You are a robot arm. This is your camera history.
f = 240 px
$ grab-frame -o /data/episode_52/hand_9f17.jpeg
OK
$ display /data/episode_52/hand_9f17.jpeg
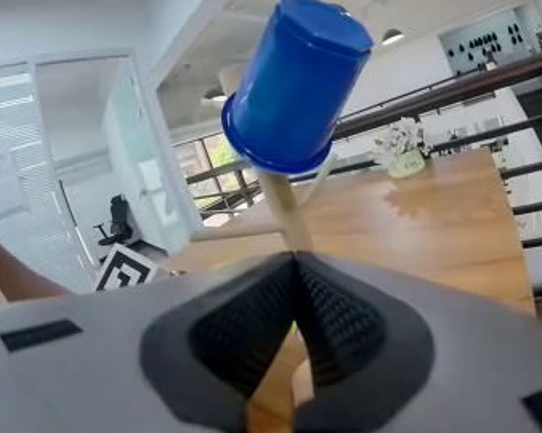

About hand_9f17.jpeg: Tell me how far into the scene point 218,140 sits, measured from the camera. Close to 7.04 meters.
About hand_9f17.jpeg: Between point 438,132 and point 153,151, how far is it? Roughly 6.93 meters.
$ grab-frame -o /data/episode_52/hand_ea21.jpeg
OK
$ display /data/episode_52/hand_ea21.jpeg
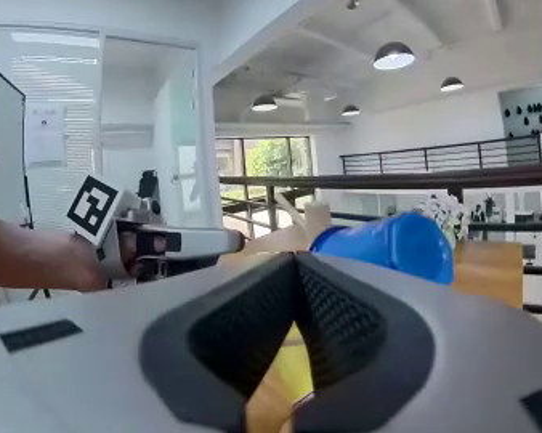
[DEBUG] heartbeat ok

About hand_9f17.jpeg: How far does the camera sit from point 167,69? That's 2.29 meters.
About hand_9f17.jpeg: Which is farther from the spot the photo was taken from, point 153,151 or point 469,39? Point 469,39 is more distant.
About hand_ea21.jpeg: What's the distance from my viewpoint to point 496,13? That's 2.56 meters.
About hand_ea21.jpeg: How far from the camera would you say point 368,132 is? Point 368,132 sits about 7.24 meters away.
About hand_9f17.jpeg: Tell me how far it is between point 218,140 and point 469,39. Best guess: 8.36 meters.
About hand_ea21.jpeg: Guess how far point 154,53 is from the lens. That's 2.08 meters.
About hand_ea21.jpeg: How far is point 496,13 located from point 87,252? It comes to 6.77 meters.
